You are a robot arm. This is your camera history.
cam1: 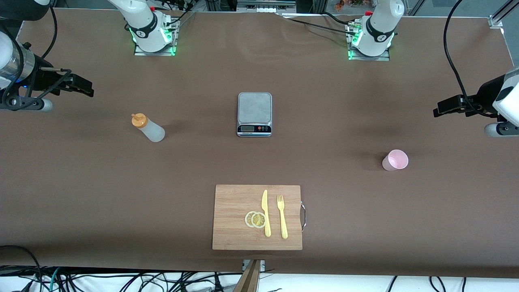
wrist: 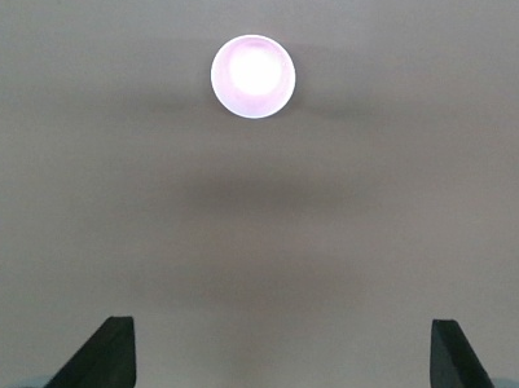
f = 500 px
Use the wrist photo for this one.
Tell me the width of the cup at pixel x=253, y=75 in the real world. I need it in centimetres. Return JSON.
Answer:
{"result_cm": 8}
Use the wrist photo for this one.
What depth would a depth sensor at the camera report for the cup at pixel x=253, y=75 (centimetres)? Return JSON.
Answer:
{"result_cm": 48}
